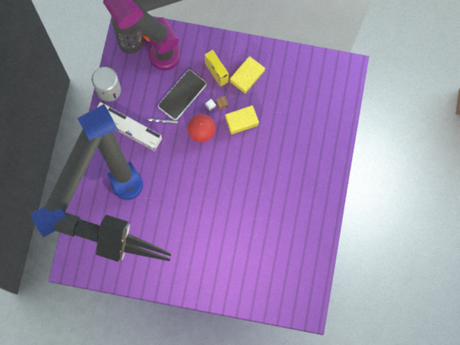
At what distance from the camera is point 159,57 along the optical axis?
2.62 m

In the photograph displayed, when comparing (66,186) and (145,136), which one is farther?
(145,136)

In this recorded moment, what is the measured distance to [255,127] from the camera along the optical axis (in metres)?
2.63

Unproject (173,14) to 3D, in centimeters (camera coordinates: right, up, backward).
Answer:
(-22.6, 63.4, -352.6)

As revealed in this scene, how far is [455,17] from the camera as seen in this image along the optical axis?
3.64 metres

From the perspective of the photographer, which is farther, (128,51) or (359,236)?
(359,236)

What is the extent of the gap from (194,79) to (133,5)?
1.677 feet

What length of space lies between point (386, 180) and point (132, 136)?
127.5 cm

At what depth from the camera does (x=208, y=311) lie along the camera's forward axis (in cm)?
250.7

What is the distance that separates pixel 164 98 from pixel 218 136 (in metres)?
0.20

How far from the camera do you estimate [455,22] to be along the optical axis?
3630mm

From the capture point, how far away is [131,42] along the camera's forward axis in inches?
102.20

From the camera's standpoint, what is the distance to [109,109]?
259.8 cm

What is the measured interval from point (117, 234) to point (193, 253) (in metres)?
0.43

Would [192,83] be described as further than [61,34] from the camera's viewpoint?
No

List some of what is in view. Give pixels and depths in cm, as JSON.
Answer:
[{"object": "sponge", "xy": [241, 120], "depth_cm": 259.7}, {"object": "can", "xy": [106, 84], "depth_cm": 254.3}]

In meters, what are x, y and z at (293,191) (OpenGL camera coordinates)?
(0.187, -0.056, -2.591)

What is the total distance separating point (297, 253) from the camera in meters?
2.55
